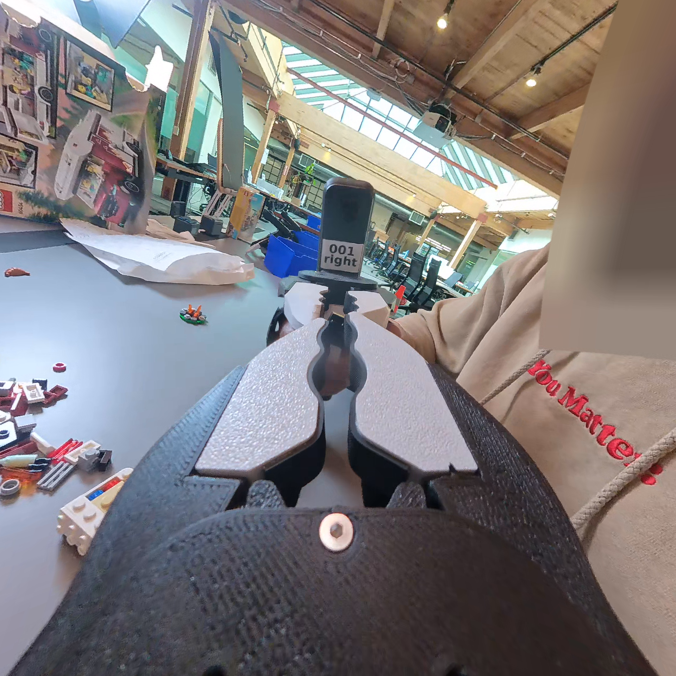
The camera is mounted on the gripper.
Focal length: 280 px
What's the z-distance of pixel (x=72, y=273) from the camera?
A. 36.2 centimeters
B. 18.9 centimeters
A
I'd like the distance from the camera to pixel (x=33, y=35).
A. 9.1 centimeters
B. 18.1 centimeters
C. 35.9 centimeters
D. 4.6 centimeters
C
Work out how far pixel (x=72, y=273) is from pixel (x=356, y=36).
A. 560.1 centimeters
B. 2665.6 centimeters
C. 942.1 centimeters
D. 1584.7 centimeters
A
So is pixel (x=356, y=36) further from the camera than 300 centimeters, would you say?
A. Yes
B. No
A
